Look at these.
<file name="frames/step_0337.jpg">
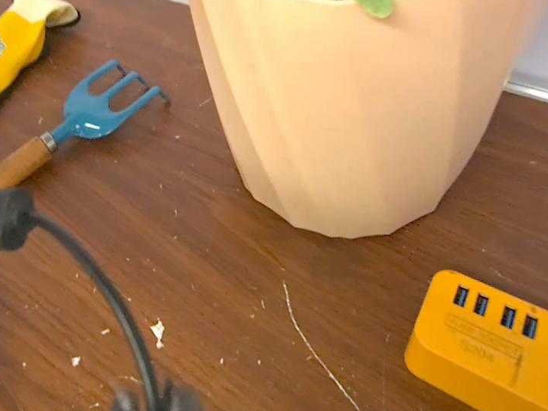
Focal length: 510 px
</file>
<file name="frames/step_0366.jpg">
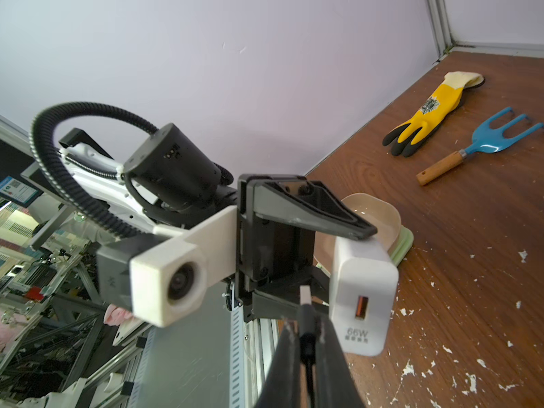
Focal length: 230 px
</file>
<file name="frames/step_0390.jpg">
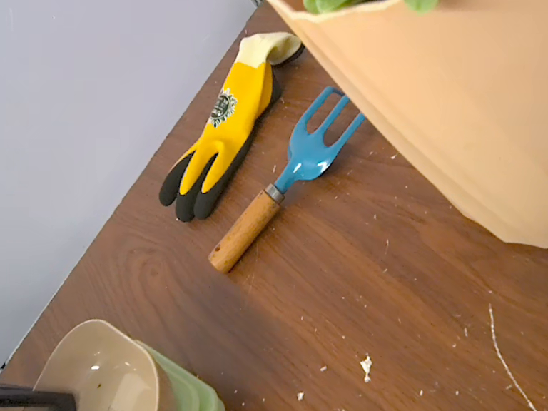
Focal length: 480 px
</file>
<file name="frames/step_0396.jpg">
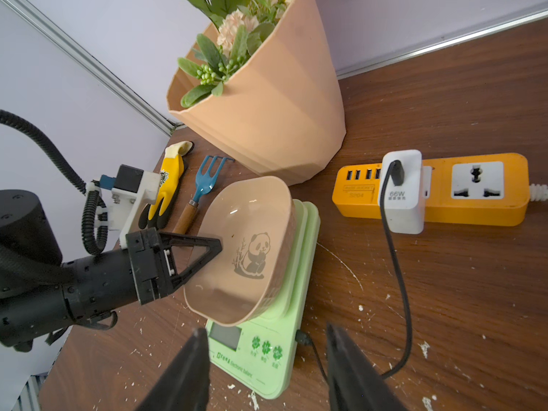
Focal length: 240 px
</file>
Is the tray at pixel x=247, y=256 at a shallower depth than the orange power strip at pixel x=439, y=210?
No.

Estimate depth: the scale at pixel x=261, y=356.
234 mm.

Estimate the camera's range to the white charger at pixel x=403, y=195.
192 mm.

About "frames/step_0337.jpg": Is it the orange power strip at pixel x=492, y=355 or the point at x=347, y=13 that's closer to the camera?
The point at x=347, y=13.

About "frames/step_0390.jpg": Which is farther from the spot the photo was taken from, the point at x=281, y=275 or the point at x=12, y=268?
The point at x=12, y=268.

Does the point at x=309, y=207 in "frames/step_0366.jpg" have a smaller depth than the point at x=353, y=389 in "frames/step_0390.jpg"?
Yes.

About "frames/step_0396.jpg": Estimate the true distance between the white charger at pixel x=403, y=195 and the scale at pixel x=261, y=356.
184 mm.

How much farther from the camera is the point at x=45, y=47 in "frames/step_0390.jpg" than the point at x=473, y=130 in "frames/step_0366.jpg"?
266 mm.

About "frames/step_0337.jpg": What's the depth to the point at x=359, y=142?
283 mm.

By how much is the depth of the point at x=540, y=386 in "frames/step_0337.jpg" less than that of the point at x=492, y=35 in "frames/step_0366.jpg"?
190 mm.

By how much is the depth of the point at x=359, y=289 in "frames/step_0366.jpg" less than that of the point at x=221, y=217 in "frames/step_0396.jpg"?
214 mm.

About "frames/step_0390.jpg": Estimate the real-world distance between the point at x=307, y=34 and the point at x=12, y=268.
631 mm.

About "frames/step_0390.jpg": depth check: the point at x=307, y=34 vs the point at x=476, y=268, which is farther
The point at x=476, y=268.

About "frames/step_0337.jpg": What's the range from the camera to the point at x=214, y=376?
315 mm.

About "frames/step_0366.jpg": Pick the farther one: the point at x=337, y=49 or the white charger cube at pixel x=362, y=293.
The point at x=337, y=49.

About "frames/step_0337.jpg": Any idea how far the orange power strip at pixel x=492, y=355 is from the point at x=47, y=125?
374 mm.

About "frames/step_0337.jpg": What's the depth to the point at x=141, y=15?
566 mm.

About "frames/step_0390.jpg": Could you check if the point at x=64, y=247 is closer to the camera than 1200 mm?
Yes.

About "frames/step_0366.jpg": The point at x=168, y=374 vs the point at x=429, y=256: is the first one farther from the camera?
Yes.

